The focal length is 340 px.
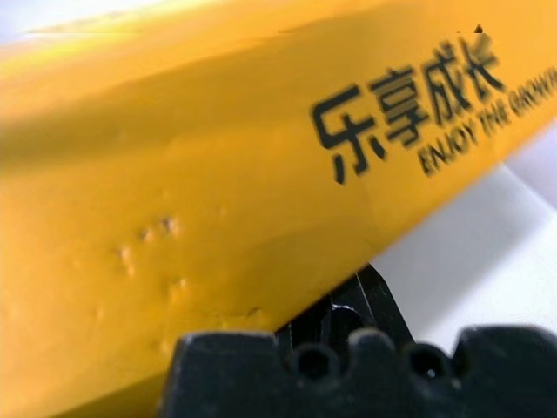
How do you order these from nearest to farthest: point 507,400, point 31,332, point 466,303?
point 507,400 < point 31,332 < point 466,303

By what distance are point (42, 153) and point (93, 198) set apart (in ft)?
0.055

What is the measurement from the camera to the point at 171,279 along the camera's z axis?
0.090 metres

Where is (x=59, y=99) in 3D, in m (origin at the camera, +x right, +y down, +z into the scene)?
(-0.058, -0.029, 0.091)

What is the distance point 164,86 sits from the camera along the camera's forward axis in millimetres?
94

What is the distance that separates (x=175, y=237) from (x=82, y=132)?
3.5 centimetres

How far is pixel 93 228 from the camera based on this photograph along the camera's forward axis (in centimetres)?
8.7

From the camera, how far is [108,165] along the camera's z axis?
0.290 feet

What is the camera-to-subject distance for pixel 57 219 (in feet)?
0.280

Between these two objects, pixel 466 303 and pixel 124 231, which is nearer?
pixel 124 231

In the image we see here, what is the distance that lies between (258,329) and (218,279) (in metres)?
0.015

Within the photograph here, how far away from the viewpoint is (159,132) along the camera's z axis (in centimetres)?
9.1

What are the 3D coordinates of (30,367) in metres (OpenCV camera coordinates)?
(-0.060, 0.039, 0.083)

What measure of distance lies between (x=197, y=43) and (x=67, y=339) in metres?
0.090

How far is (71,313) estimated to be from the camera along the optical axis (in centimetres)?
8.5

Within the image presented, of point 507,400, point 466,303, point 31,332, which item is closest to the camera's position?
point 507,400

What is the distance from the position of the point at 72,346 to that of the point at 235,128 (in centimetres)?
7.0

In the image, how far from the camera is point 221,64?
0.100 metres

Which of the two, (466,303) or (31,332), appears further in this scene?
(466,303)

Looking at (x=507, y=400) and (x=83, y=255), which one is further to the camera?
(x=83, y=255)

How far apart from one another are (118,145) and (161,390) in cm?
6.2

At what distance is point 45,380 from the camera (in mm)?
85

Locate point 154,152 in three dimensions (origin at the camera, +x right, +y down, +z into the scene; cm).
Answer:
(-3.2, -1.5, 9.1)
